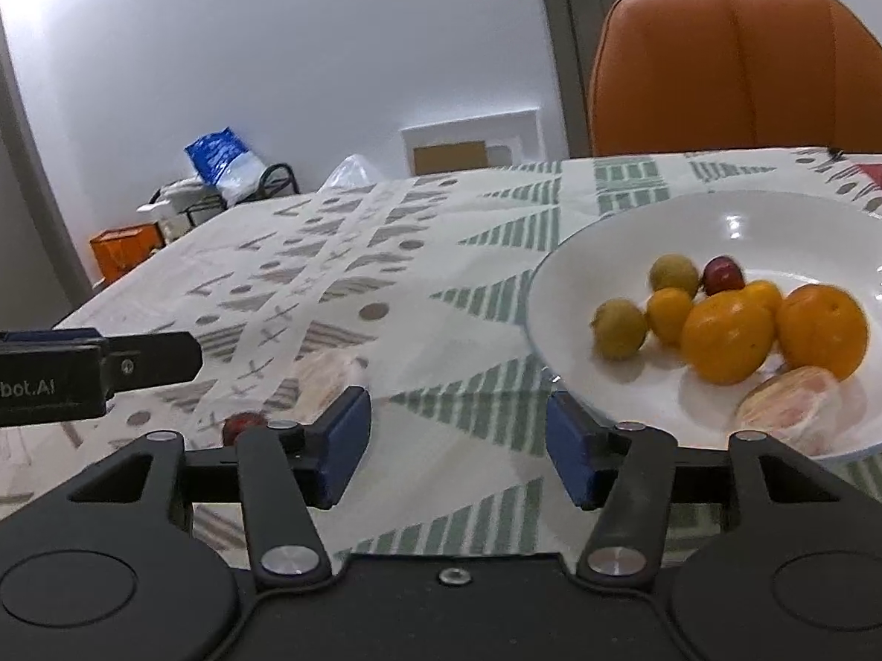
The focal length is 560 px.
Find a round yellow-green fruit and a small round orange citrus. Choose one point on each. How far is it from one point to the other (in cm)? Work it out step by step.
Round yellow-green fruit: pixel (618, 325), depth ≈ 23.0 cm
Small round orange citrus: pixel (821, 321), depth ≈ 17.9 cm
Difference across the image ≈ 7.1 cm
Depth difference = 23.0 - 17.9 = 5.1 cm
Distance = sqrt(difference across the image^2 + depth difference^2) = sqrt(7.1^2 + 5.1^2) = 8.7 cm
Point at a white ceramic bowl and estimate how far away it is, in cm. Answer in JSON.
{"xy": [793, 241], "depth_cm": 26.2}
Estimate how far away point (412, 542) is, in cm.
18.0
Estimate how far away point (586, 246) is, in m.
0.284
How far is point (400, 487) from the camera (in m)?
0.206
